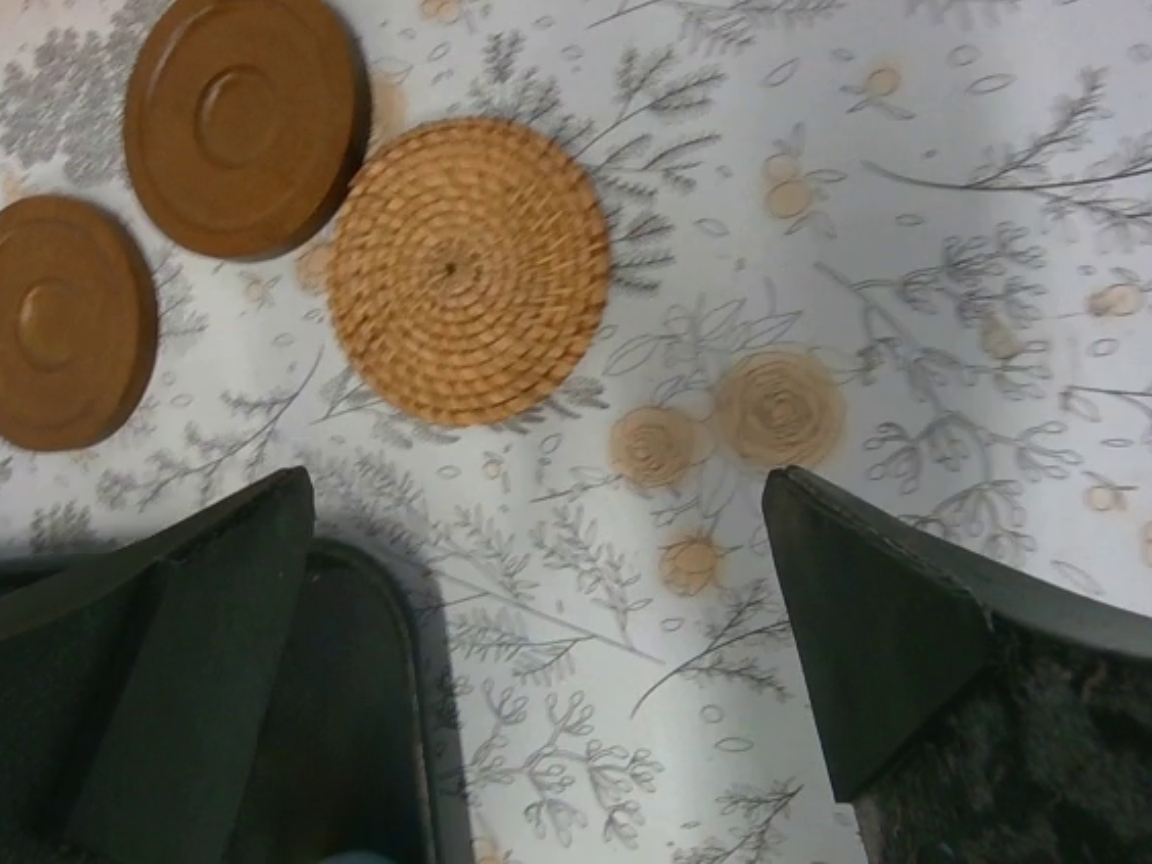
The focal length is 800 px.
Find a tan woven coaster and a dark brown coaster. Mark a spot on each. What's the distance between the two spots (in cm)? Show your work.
Tan woven coaster: at (468, 262), depth: about 27.5 cm
Dark brown coaster: at (246, 92), depth: about 30.2 cm
Gap across the image: about 11.1 cm
Depth gap = 30.2 - 27.5 = 2.7 cm
Total distance = sqrt(gap across the image^2 + depth gap^2) = sqrt(11.1^2 + 2.7^2) = 11.4 cm
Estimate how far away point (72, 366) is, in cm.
33.4
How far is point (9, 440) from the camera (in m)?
0.346
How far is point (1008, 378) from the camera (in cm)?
22.5
